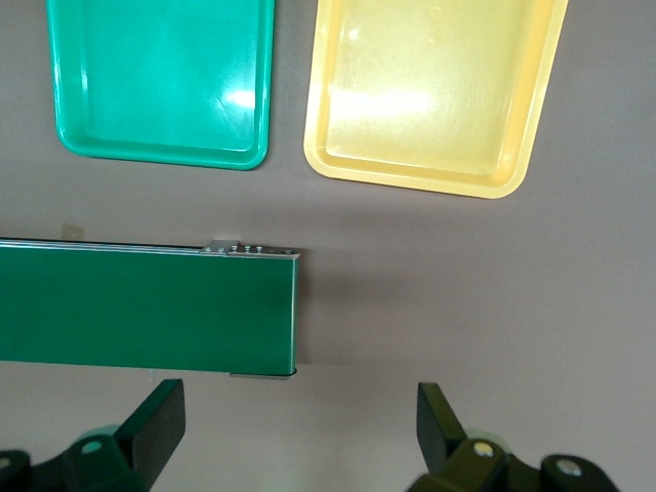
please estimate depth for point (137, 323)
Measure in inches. 18.7
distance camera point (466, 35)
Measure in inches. 18.0
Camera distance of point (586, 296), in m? 0.529
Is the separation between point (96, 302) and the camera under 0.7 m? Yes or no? Yes.
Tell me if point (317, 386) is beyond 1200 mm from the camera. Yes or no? No.
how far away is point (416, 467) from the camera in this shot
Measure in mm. 598
